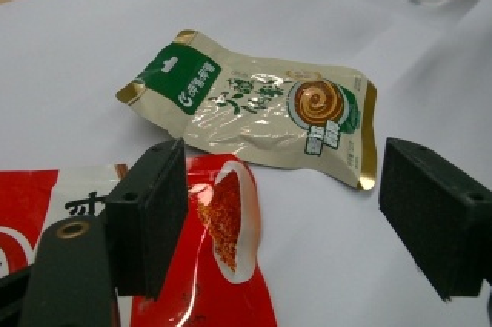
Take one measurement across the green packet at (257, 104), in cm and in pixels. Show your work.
Real size ≈ 17.4 cm
Endpoints: (139, 75), (372, 133)
Size in the image = √((372 − 139)² + (133 − 75)²) = 240 px
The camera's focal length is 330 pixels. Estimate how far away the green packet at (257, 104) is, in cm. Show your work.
Depth = focal length × real size / size in the image = 330 × 17.4 / 240 = 23.9 cm
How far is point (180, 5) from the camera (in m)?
0.370
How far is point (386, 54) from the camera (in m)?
0.324
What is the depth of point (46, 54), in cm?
29.7
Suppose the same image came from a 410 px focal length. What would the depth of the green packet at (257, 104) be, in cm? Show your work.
Depth = focal length × real size / size in the image = 410 × 17.4 / 240 = 29.7 cm
